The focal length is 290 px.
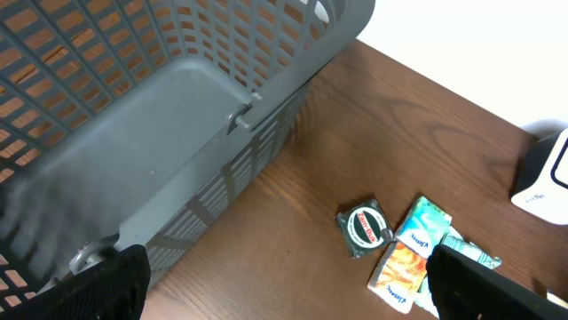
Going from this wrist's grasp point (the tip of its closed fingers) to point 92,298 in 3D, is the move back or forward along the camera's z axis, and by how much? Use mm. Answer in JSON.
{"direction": "back", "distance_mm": 21}

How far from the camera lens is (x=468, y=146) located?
48.9 cm

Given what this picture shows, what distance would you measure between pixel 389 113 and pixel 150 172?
1.294 ft

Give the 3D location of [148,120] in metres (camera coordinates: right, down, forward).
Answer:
(-0.206, -0.060, 0.430)

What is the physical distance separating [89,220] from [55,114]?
141mm

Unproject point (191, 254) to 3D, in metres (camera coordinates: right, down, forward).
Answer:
(-0.129, 0.127, 0.390)

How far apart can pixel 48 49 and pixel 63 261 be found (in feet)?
0.817

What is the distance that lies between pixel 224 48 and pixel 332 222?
0.297 m

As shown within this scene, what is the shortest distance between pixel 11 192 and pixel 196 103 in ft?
0.866

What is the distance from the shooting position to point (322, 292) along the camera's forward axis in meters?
0.386

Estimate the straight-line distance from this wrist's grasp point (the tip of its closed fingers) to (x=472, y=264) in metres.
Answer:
0.054

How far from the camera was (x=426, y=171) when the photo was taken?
18.31 inches

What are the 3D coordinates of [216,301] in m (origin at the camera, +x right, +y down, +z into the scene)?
(-0.090, 0.183, 0.371)

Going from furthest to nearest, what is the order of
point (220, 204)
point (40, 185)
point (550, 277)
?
1. point (550, 277)
2. point (40, 185)
3. point (220, 204)

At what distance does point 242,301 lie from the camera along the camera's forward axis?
374mm

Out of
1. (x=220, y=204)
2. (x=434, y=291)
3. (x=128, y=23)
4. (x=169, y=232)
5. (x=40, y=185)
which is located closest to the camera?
(x=434, y=291)

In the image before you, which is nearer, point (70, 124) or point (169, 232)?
point (169, 232)

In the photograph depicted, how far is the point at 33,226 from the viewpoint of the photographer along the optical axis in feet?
1.190

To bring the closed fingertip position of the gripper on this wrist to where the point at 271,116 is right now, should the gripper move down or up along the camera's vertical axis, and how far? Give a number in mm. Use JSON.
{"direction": "up", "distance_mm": 59}

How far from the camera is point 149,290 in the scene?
365 mm

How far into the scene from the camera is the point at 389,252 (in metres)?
0.394

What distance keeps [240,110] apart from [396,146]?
0.380m

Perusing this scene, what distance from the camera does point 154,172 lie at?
40.4 centimetres

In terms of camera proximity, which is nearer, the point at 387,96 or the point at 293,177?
the point at 293,177

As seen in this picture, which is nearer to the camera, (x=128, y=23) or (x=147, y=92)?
(x=128, y=23)

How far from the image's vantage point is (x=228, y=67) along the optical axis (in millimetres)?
443

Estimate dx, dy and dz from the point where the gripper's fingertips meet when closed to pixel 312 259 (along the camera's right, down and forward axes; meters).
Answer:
(0.038, 0.103, 0.305)
